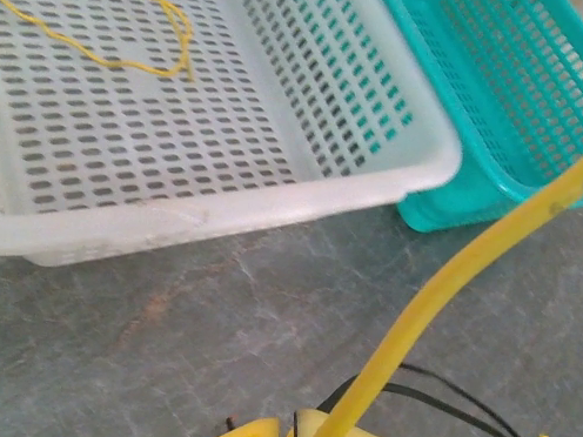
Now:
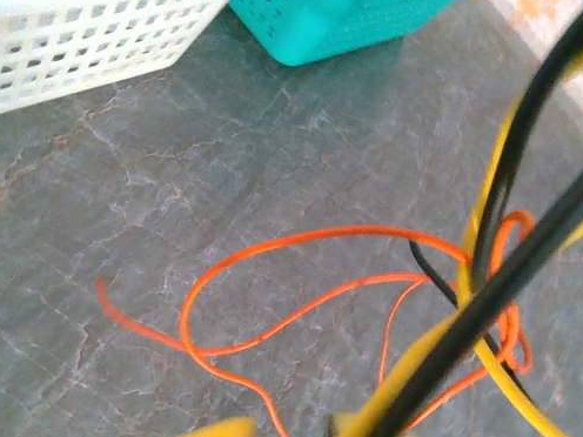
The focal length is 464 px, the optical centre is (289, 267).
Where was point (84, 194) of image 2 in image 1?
[220, 318]
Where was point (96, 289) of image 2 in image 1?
[208, 403]
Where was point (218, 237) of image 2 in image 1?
[316, 379]
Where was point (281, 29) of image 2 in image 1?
[417, 205]
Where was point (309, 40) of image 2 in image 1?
[440, 219]
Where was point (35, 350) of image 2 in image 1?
out of view
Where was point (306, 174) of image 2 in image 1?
hidden
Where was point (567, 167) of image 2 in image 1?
out of view
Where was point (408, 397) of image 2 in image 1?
on the gripper
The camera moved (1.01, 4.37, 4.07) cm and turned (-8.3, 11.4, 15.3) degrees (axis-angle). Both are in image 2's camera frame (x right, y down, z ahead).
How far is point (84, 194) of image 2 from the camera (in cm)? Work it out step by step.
Same point in image 1: (220, 318)
Lens distortion: small
Without the rotation = (220, 318) rotated by (8.3, -11.4, -15.3) degrees = (131, 282)
Shift in y = 282 - 194 = 88 px
Pixels from centre = 282 - 267 = 15 px
Depth = (focal length × move down - pixels from centre × move ahead) / shift = (464 × 4.37 - 15 × 4.07) / 88 = (2027.68 - 61.05) / 88 = 1966.63 / 88 = 22.3 cm
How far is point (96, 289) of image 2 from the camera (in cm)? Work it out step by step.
Same point in image 1: (208, 403)
Lens distortion: small
Without the rotation = (208, 403) rotated by (8.3, -11.4, -15.3) degrees = (145, 367)
Shift in y = 367 - 289 = 78 px
Pixels from centre = 367 - 267 = 100 px
Depth = (focal length × move down - pixels from centre × move ahead) / shift = (464 × 4.37 - 100 × 4.07) / 78 = (2027.68 - 407) / 78 = 1620.68 / 78 = 20.8 cm
